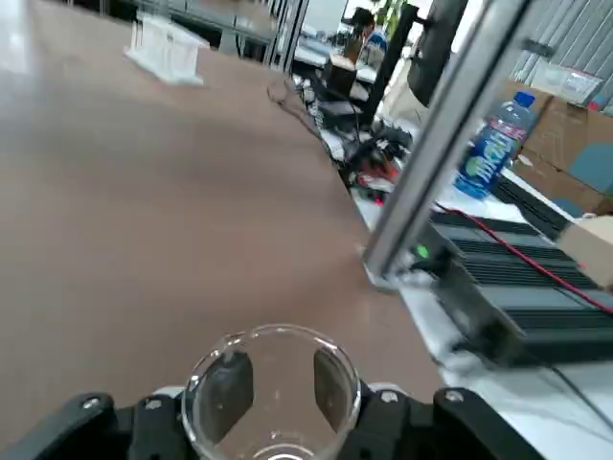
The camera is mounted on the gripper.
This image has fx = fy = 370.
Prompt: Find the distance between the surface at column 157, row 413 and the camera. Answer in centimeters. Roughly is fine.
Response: Roughly 10 centimeters from the viewpoint.

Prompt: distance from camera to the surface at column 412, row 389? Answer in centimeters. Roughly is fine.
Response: Approximately 32 centimeters.

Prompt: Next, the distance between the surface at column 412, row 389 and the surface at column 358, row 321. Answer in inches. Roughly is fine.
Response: Estimated: 3 inches.

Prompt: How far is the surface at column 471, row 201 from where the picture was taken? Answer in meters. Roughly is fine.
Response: Estimated at 0.82 meters.

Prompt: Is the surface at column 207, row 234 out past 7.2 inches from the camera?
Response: yes

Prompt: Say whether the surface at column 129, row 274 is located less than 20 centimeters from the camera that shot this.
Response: no

